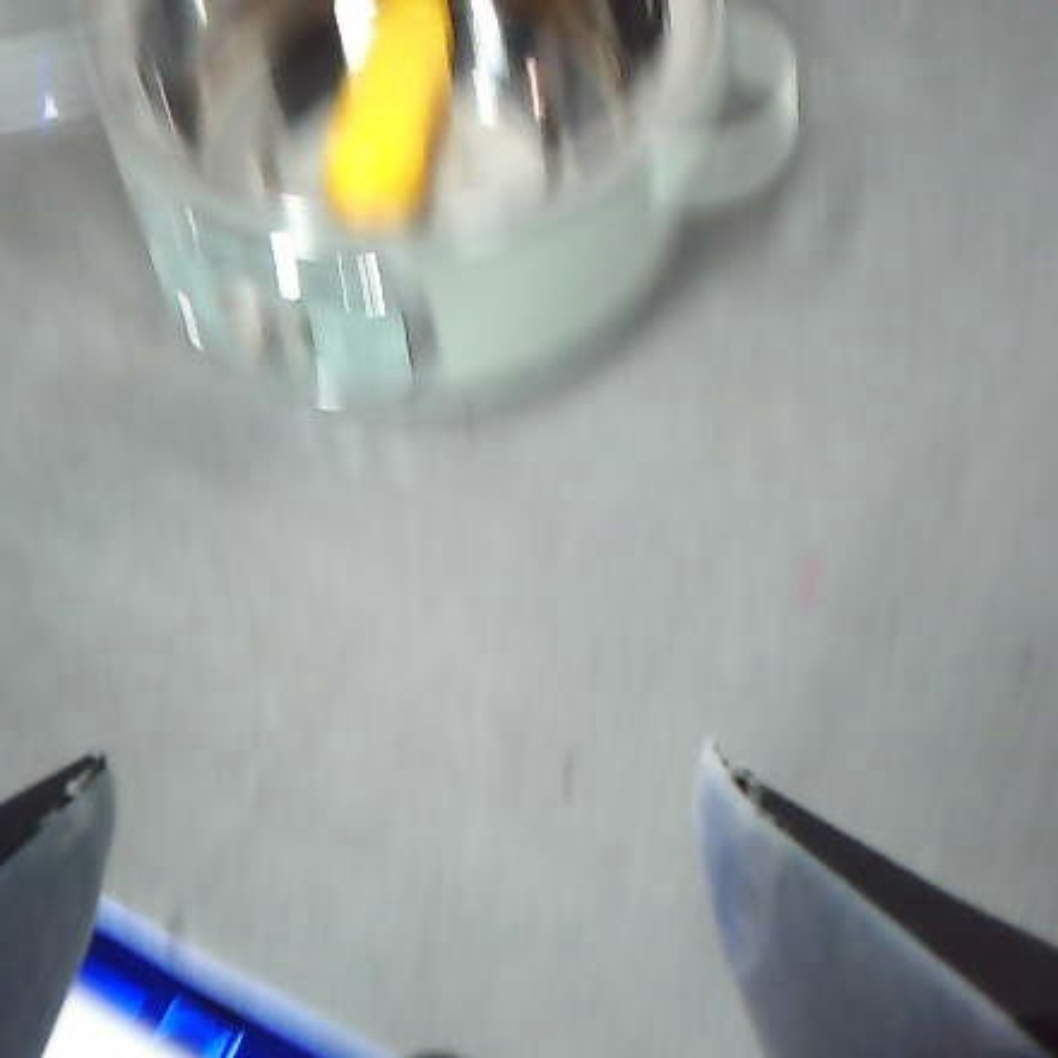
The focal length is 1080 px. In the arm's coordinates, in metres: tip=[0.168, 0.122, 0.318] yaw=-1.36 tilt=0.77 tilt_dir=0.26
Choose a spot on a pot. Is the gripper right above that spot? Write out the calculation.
Pot: pixel (551, 265)
Where the gripper would land: (450, 971)
Offset right in the image ≈ 0.036 m
Offset up in the image ≈ 0.233 m
Image right, in the arm's axes = (cos(yaw), sin(yaw)) = (cos(-1.36), sin(-1.36)) = (0.209, -0.978)
Image up, in the arm's axes = (-sin(yaw), cos(yaw)) = (0.978, 0.209)
Move = offset right * image right + offset up * image up = 0.036 * (0.209, -0.978) + 0.233 * (0.978, 0.209) = (0.235, 0.013) m
Target = tip + move = (0.168, 0.122) + (0.235, 0.013) = (0.403, 0.135) m
Distance to move = sqrt(0.235^2 + 0.013^2) = 0.235 m
Lined up (within 0.02 m)? 0.235 >= 0.02, so no
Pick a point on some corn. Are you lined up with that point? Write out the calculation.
Corn: pixel (390, 99)
Where the gripper would land: (450, 971)
Offset right in the image ≈ -0.026 m
Offset up in the image ≈ 0.339 m
Image right, in the arm's axes = (cos(yaw), sin(yaw)) = (cos(-1.36), sin(-1.36)) = (0.209, -0.978)
Image up, in the arm's axes = (-sin(yaw), cos(yaw)) = (0.978, 0.209)
Move = offset right * image right + offset up * image up = -0.026 * (0.209, -0.978) + 0.339 * (0.978, 0.209) = (0.326, 0.096) m
Target = tip + move = (0.168, 0.122) + (0.326, 0.096) = (0.494, 0.218) m
Distance to move = sqrt(0.326^2 + 0.096^2) = 0.340 m
Lined up (within 0.02 m)? 0.340 >= 0.02, so no
